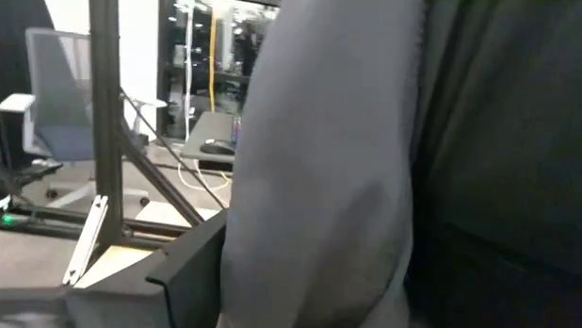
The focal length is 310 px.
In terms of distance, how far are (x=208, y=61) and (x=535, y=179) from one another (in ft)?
11.72

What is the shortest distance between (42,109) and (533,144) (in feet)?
8.46

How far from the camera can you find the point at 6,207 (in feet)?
2.07

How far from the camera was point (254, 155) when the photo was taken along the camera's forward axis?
7.3 cm

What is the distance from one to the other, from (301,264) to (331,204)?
0.02 metres

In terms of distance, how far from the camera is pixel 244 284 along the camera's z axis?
0.266ft

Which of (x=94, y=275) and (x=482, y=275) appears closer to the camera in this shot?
(x=482, y=275)

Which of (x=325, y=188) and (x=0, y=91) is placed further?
(x=0, y=91)

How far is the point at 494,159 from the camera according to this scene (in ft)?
0.21

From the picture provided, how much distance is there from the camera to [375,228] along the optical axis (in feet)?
0.23

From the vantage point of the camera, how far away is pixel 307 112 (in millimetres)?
68

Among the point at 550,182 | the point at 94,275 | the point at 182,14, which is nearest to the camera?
the point at 550,182

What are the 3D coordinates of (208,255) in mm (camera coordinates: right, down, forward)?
(-21, 23, 78)

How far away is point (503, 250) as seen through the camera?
0.07m

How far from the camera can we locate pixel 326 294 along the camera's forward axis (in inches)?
2.95

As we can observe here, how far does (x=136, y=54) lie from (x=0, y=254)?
2860mm

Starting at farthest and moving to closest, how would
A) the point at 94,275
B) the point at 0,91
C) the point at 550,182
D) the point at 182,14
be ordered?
the point at 182,14 → the point at 0,91 → the point at 94,275 → the point at 550,182

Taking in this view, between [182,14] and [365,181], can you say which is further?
[182,14]

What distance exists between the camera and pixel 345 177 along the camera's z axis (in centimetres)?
6.8

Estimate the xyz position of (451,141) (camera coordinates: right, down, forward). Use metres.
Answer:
(0.037, -0.005, 0.070)

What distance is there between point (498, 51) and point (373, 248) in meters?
0.05

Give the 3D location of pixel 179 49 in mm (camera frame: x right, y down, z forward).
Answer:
(-1182, -1212, 3266)
